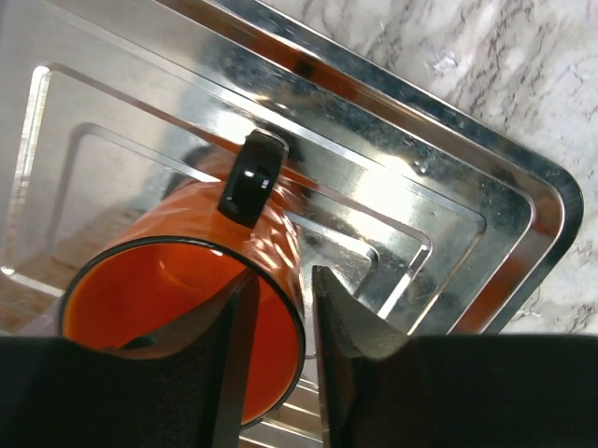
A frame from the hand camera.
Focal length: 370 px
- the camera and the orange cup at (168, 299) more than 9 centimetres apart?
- Yes
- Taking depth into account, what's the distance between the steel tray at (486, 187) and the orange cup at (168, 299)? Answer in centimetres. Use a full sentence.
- The segment joining the steel tray at (486, 187) and the orange cup at (168, 299) has a length of 17.8 centimetres.
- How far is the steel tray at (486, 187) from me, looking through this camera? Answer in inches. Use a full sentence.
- The steel tray at (486, 187) appears at a camera distance of 7.7 inches.
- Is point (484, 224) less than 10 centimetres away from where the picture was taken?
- No
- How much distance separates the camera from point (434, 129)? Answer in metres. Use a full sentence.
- The distance from the camera to point (434, 129) is 0.181 metres.
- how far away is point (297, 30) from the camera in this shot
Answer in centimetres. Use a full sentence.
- Point (297, 30) sits 16.1 centimetres from the camera.
